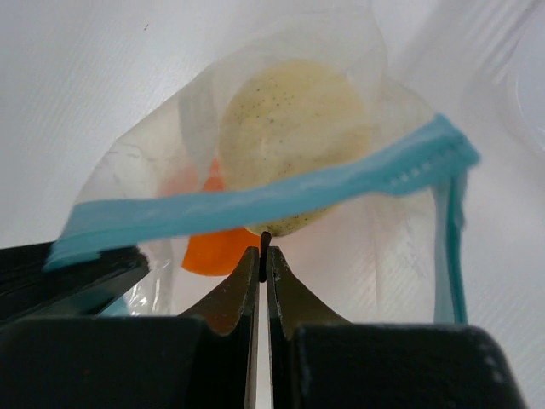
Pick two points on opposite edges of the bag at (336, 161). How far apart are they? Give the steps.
Actual size ≈ 27.4 cm
Endpoints: (107, 153), (469, 166)
Apparent size = √((469 - 107)² + (166 - 153)²) = 362 px
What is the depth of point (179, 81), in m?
0.26
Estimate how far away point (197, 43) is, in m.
0.25
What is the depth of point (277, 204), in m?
0.14
